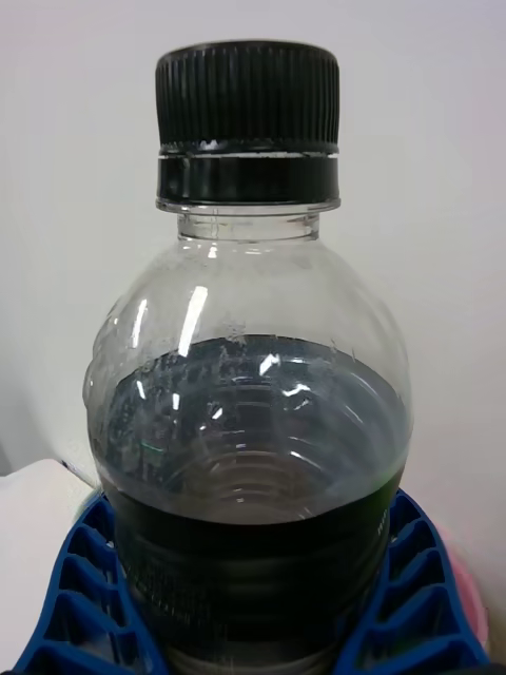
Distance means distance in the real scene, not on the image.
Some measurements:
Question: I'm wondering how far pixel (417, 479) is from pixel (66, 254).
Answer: A string stretched from pixel (66, 254) to pixel (417, 479) would measure 19.9 inches.

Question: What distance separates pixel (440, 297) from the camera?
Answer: The estimated depth of pixel (440, 297) from the camera is 9.8 inches.

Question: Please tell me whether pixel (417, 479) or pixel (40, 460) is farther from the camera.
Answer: Checking pixel (417, 479) against pixel (40, 460), the farther from the camera turns out to be pixel (40, 460).

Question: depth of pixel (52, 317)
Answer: In this image, the depth of pixel (52, 317) is roughly 26.4 inches.

